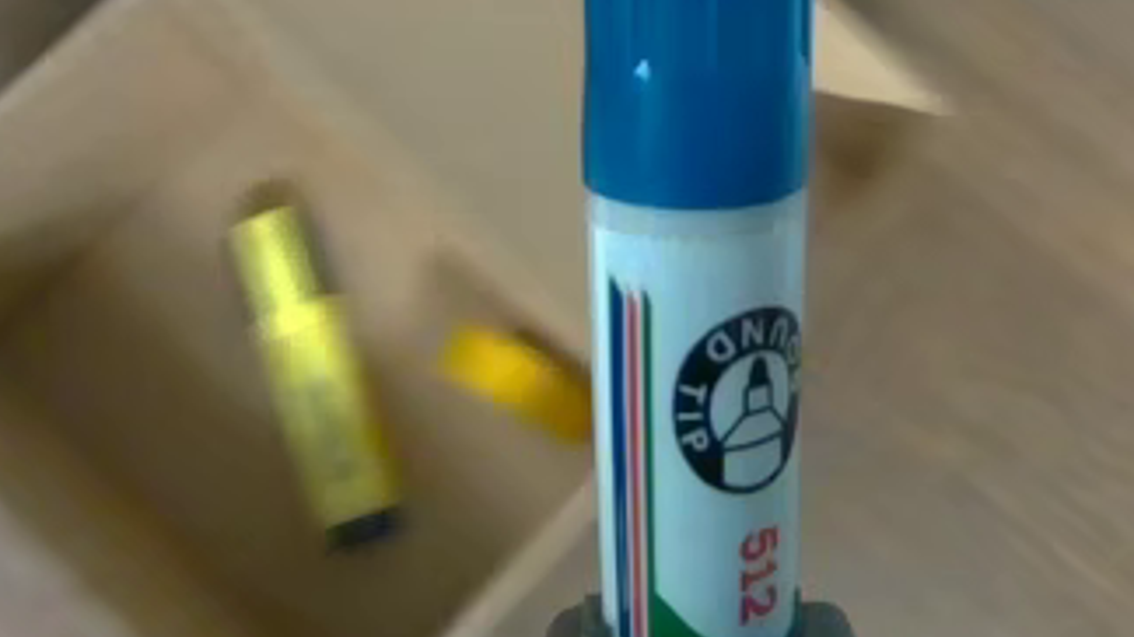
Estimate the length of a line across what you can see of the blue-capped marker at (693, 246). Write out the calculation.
Physical size ≈ 1.4 cm
Endpoints: (593, 246), (803, 246)
Apparent size = 803 - 593 = 210 px
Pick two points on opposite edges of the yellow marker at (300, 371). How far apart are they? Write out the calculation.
Physical size ≈ 2.9 cm
Endpoints: (270, 381), (354, 355)
Apparent size = sqrt((354 - 270)^2 + (381 - 355)^2) = 88 px
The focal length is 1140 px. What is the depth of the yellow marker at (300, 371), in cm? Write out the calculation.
Distance = focal length * physical size / apparent size = 1140 * 2.9 / 88 = 37.6 cm
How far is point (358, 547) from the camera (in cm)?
39.0
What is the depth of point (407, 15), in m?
0.347
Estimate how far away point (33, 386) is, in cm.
38.6
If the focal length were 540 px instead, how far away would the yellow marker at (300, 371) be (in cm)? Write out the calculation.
Distance = focal length * physical size / apparent size = 540 * 2.9 / 88 = 17.8 cm
